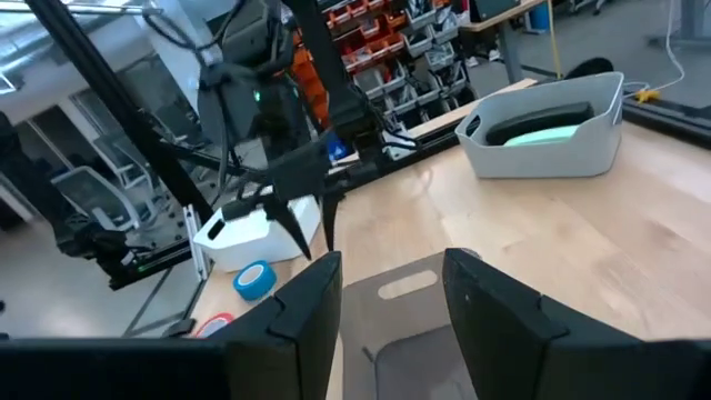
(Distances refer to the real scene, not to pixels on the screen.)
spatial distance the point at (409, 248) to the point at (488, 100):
288 mm
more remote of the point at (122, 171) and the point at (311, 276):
the point at (122, 171)
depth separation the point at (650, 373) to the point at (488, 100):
546 mm
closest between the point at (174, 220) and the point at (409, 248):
the point at (409, 248)
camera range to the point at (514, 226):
433 mm
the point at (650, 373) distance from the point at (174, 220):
4089 mm
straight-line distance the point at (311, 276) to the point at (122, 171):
4588 mm
